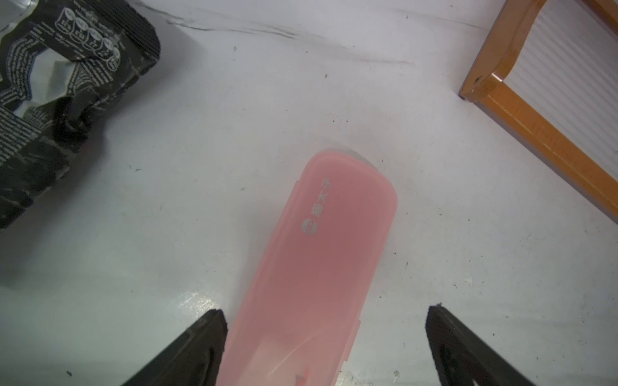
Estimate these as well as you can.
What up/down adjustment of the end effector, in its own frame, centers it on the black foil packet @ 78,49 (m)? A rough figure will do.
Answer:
0.10 up
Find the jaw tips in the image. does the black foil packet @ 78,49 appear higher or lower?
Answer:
Higher
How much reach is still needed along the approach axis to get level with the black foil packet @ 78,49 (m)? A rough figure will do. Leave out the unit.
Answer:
0.08
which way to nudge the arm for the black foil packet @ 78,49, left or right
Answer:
left
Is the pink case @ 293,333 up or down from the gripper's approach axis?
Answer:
down
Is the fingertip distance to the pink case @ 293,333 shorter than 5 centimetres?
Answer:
No
